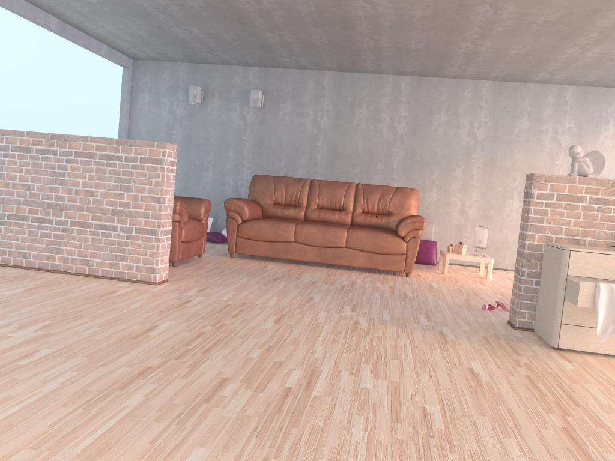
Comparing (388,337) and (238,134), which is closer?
(388,337)

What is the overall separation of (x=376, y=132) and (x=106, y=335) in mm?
5345

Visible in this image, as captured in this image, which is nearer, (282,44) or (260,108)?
(282,44)

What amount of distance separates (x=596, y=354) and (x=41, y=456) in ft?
9.67

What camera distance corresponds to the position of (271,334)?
2921mm

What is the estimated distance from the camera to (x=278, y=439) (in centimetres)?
169

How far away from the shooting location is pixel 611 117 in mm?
6799

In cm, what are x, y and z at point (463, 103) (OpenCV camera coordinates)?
(207, -168, 706)

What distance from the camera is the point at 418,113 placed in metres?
7.16

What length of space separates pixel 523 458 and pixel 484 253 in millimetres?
5677

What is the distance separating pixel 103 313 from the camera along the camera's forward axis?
9.95 feet

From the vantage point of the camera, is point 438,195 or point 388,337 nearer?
point 388,337

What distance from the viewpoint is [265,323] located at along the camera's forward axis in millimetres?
3144

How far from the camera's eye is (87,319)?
2.87 m

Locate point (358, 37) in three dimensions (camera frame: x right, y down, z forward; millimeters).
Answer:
(543, -2043, 5636)

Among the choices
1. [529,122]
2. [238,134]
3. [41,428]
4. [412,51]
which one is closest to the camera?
[41,428]

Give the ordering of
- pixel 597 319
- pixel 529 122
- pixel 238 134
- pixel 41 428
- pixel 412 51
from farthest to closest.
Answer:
pixel 238 134, pixel 529 122, pixel 412 51, pixel 597 319, pixel 41 428

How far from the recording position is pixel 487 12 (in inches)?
181

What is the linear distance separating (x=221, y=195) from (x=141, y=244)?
3.72m

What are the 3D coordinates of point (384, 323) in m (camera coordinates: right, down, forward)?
(0.49, 0.60, 3.41)

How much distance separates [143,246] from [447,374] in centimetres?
245

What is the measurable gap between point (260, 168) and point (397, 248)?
9.03ft

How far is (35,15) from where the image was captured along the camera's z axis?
18.4ft
